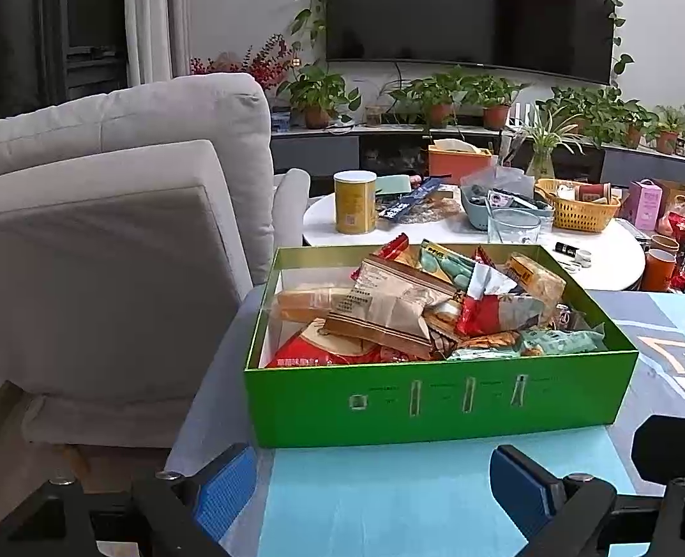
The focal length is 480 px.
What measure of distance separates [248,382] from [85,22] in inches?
80.66

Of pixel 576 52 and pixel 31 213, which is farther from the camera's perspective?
pixel 576 52

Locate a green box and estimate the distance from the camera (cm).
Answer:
(435, 405), 30.8 cm

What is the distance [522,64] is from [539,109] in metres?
0.274

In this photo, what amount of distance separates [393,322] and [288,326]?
0.315ft

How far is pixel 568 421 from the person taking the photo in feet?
1.049

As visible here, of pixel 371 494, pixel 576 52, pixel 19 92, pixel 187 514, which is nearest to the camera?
pixel 187 514

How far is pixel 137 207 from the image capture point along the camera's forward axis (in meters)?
0.445

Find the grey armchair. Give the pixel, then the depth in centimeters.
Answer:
(83, 220), 44.7 centimeters

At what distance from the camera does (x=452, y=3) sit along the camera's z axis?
2182 mm

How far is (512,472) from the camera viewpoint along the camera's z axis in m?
0.113

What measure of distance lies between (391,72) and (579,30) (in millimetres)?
1113

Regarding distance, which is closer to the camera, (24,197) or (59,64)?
(24,197)

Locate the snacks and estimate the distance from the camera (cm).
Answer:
[417,306], 32.3 cm

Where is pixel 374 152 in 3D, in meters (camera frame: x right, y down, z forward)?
(0.157, -0.647, 2.403)

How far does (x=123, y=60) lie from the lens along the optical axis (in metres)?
1.973

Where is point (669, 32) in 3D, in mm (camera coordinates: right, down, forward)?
(1958, -1617, 2160)

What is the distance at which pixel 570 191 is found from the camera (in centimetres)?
105.5

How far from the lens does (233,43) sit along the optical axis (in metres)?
2.287

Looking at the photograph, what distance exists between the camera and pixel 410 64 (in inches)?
93.49
